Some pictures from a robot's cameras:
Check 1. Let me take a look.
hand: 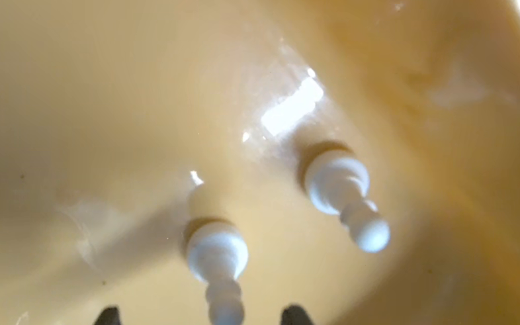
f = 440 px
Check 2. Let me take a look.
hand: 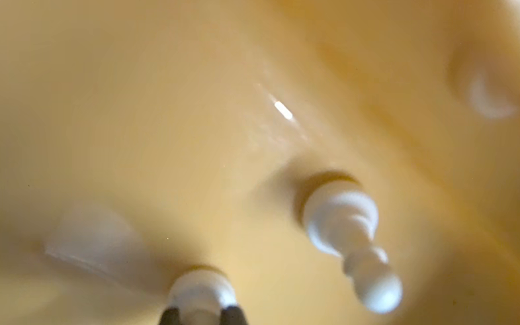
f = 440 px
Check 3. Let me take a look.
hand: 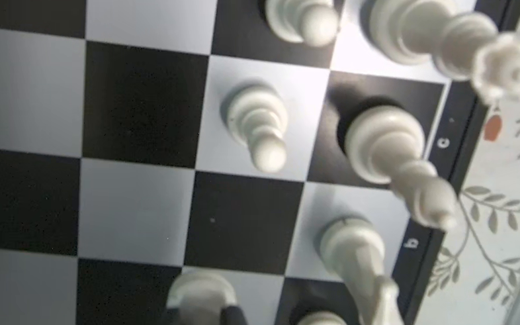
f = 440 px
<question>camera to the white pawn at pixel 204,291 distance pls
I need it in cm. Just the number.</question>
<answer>10.4</answer>
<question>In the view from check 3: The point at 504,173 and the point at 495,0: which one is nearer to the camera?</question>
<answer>point at 495,0</answer>
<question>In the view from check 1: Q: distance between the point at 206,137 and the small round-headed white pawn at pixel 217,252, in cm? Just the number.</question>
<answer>2.7</answer>
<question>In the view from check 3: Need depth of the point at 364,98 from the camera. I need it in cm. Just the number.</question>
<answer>12.3</answer>
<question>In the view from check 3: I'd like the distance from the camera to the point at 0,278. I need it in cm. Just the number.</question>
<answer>13.5</answer>
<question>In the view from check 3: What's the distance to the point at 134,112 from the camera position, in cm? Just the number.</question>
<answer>11.6</answer>
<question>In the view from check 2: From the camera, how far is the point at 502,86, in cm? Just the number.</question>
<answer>10.0</answer>
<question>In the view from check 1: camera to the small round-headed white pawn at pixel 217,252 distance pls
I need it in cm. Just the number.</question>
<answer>11.6</answer>
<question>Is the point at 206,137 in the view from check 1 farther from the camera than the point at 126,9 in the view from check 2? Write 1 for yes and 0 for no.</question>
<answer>1</answer>
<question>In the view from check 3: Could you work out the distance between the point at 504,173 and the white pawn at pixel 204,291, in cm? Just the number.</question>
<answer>11.2</answer>
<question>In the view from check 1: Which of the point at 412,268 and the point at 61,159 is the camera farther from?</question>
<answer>point at 412,268</answer>
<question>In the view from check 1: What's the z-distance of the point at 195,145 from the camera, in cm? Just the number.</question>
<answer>10.8</answer>
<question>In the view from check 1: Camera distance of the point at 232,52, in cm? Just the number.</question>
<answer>9.8</answer>
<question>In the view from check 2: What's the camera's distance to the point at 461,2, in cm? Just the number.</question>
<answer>8.8</answer>
